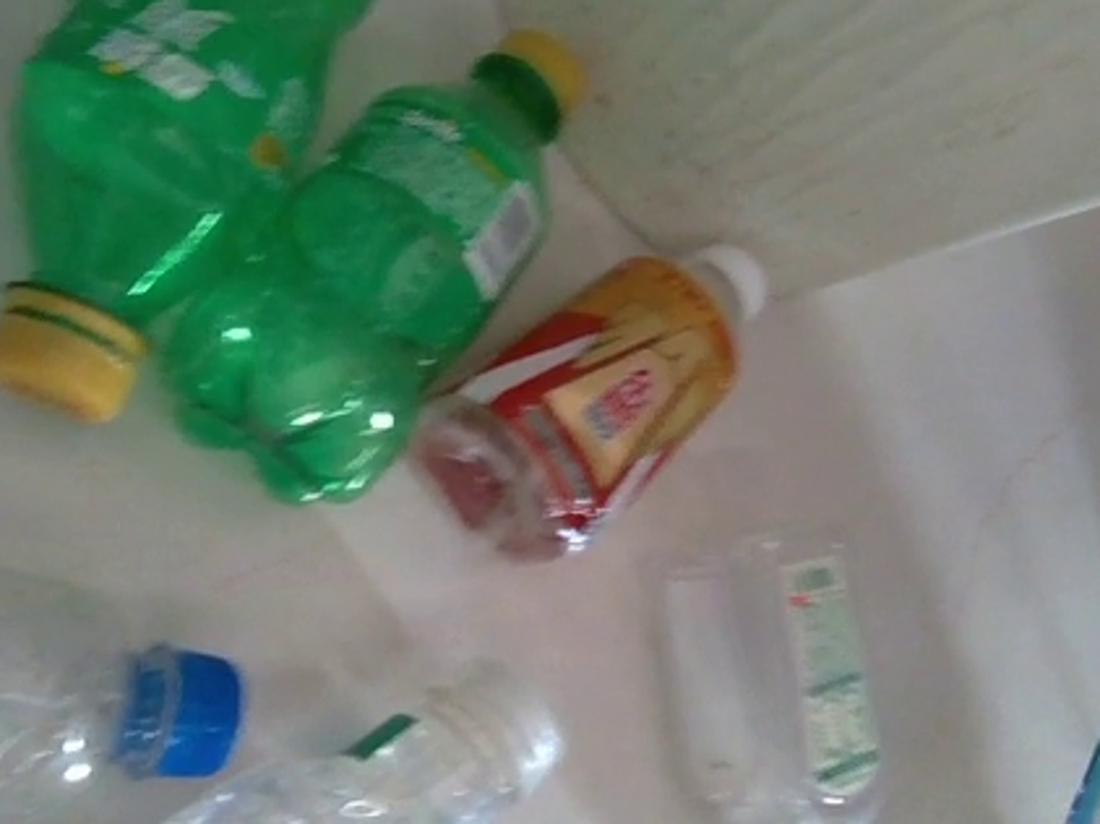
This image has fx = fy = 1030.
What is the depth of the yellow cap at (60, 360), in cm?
23.1
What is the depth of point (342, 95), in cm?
31.2
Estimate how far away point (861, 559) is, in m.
0.43
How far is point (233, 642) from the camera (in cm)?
27.5
